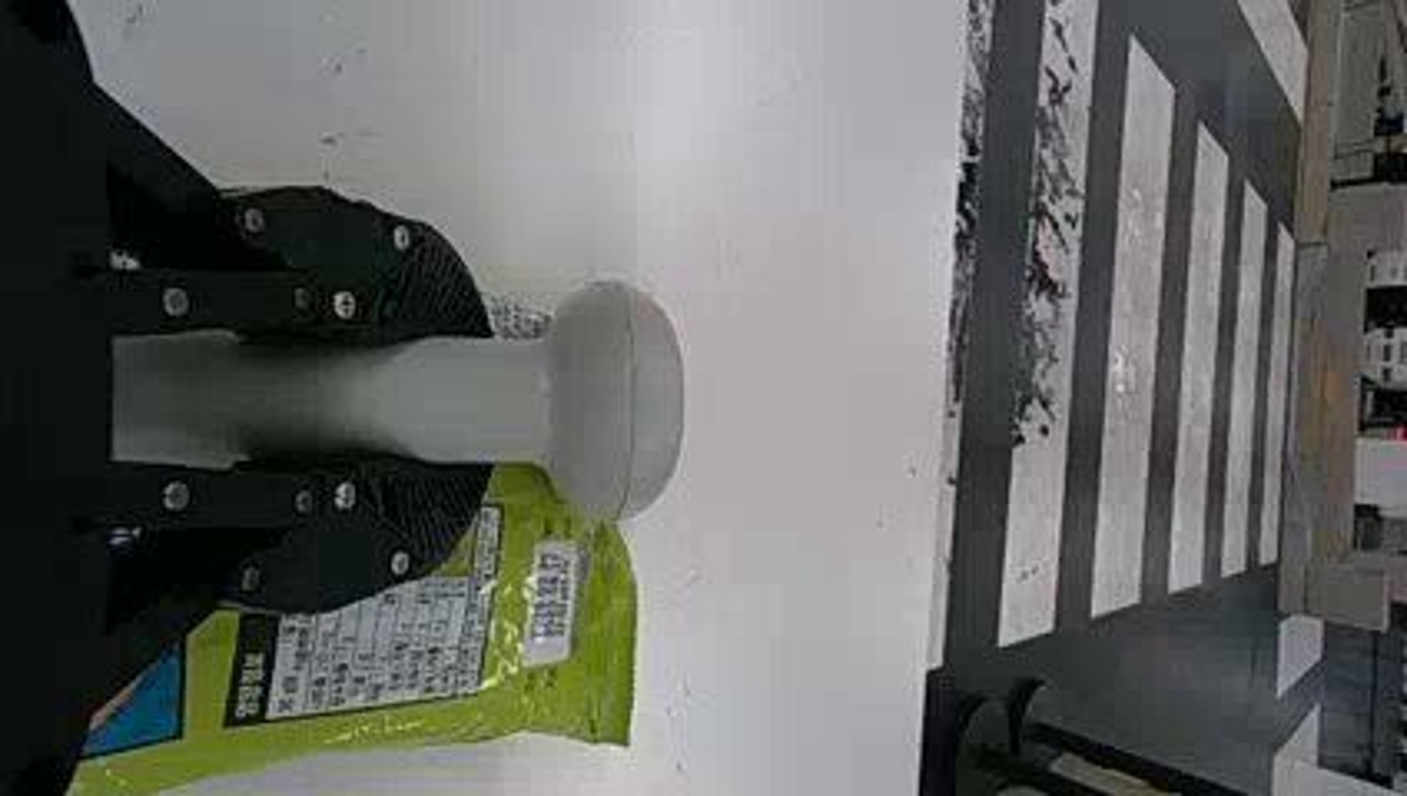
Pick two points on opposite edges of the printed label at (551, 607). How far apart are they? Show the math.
True size ~ 3.9 cm
Endpoints: (547, 660), (558, 541)
Size in the image = sqrt((558 - 547)**2 + (660 - 541)**2) = 120 px
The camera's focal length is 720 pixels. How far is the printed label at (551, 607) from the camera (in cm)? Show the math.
Depth = focal length * true size / size in the image = 720 * 3.9 / 120 = 23.4 cm
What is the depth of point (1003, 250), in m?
2.130
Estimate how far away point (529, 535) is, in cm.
23.2
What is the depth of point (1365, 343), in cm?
678.7
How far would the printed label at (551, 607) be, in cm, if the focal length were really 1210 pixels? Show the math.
Depth = focal length * true size / size in the image = 1210 * 3.9 / 120 = 39.3 cm
